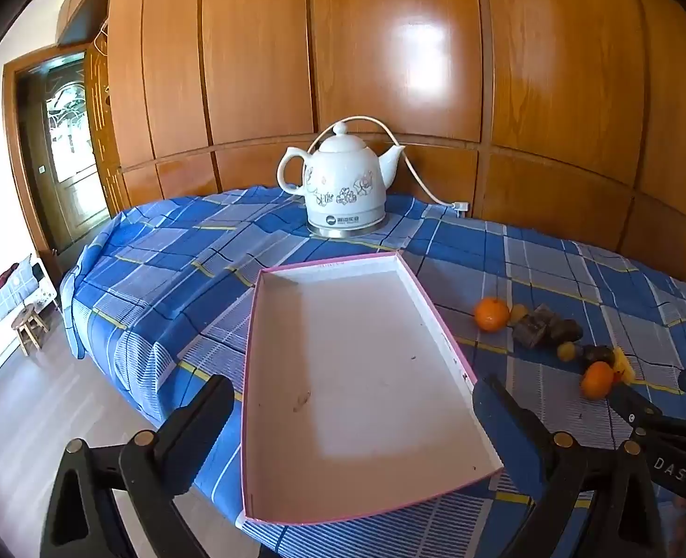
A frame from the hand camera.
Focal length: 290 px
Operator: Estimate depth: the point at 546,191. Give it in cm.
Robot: Around 48.0 centimeters
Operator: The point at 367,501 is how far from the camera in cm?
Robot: Around 15.8 centimeters
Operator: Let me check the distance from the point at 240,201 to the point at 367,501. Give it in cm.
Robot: Around 75.8 centimeters
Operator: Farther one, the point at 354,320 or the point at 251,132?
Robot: The point at 251,132
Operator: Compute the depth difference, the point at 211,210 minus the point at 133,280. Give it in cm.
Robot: Around 27.0 centimeters
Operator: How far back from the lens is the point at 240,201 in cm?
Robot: Around 74.5 centimeters
